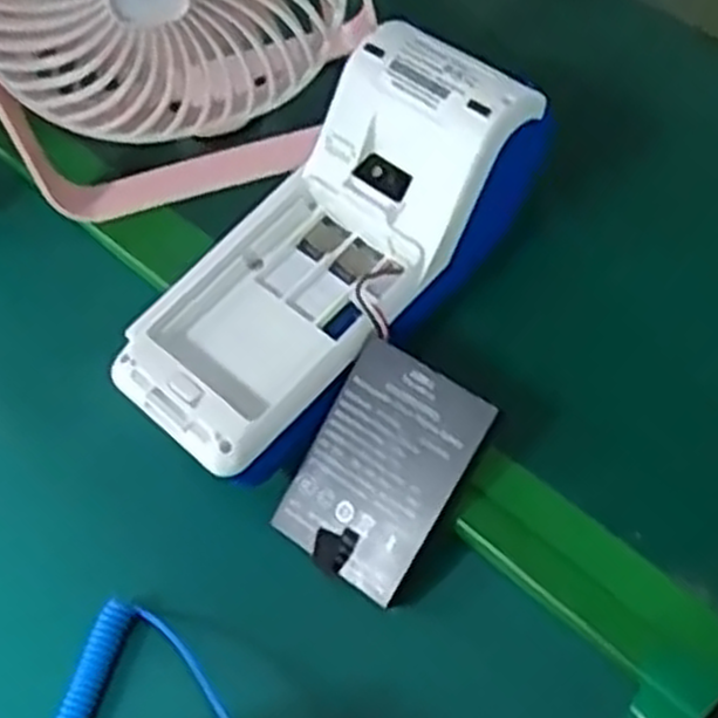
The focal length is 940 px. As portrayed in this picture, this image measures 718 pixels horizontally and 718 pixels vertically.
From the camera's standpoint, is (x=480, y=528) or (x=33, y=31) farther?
(x=33, y=31)

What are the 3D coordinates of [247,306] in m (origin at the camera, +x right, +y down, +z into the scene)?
(-0.046, -0.020, 0.394)

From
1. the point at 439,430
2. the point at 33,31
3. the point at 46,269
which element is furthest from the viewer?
the point at 46,269

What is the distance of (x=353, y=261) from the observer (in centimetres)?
40.8

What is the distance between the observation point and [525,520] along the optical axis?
0.341 meters

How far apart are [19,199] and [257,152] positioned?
0.138 m

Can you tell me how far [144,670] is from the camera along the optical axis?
1.162ft

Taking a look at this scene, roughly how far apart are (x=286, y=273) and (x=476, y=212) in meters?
0.087

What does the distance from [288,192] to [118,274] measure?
20.3 centimetres

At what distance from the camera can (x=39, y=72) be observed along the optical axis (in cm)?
40.7

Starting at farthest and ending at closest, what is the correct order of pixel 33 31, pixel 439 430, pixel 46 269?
pixel 46 269 → pixel 33 31 → pixel 439 430

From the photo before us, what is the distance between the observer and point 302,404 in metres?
0.355

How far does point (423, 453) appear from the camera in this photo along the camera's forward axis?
0.342 meters

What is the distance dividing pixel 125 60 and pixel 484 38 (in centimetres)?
17.6

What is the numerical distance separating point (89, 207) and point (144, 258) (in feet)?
0.136

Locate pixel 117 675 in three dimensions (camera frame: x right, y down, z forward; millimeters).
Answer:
(-94, 123, 355)

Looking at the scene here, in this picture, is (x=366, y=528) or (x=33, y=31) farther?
(x=33, y=31)

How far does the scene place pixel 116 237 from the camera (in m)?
0.467

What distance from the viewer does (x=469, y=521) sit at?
1.119 ft

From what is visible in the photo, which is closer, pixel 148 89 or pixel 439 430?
pixel 439 430

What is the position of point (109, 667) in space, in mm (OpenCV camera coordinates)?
(-97, 121, 357)

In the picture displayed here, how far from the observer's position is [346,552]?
13.66 inches

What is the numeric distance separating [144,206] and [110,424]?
0.277 metres
